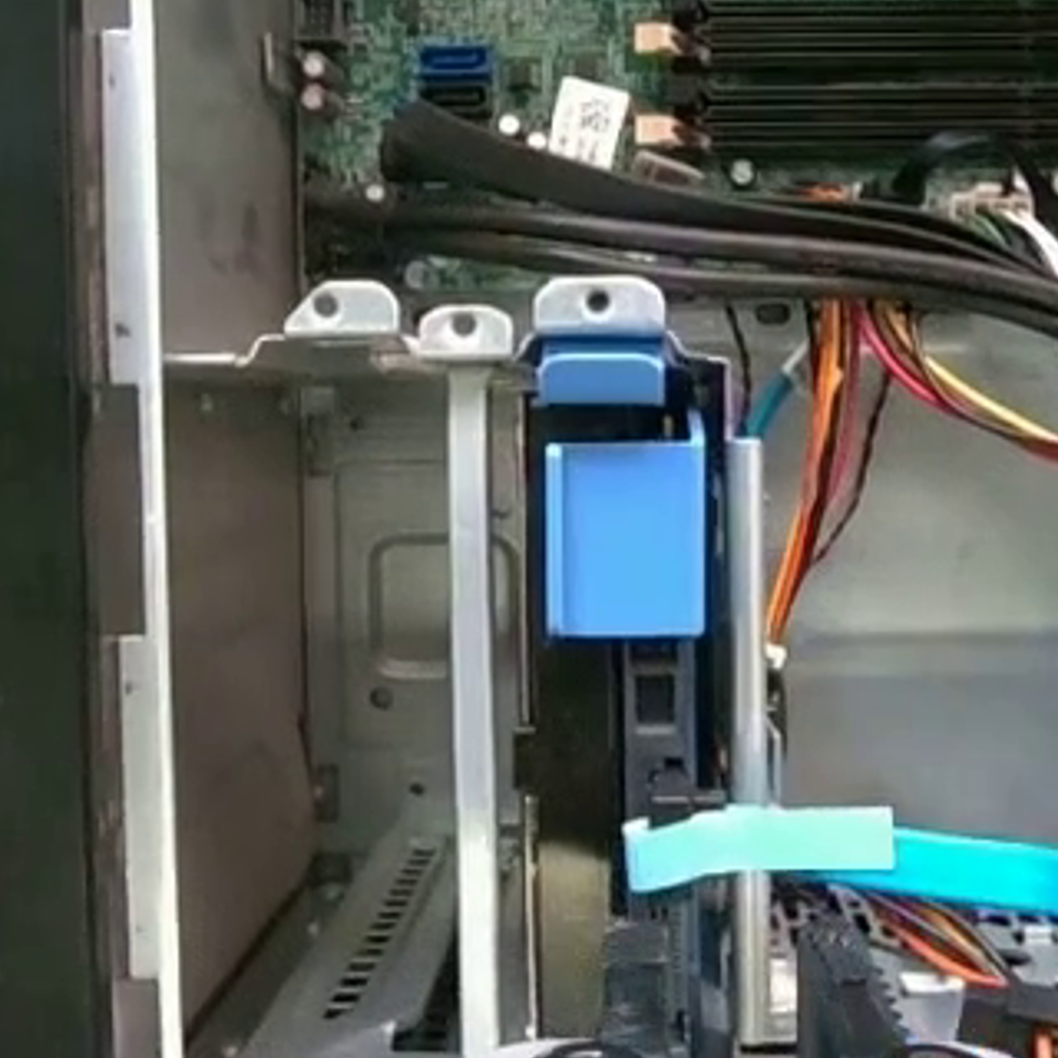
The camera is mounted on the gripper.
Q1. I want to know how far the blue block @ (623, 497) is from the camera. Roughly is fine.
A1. roughly 18 centimeters

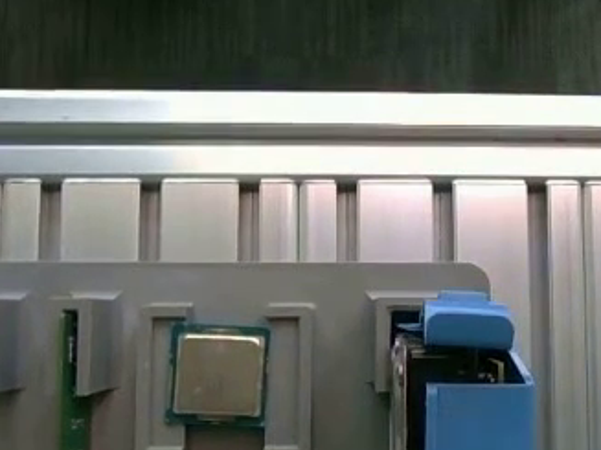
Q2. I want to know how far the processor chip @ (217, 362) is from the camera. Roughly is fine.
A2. roughly 27 centimeters

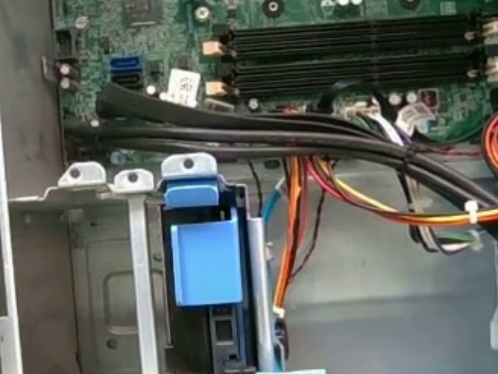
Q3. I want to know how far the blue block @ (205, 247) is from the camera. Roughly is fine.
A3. roughly 19 centimeters

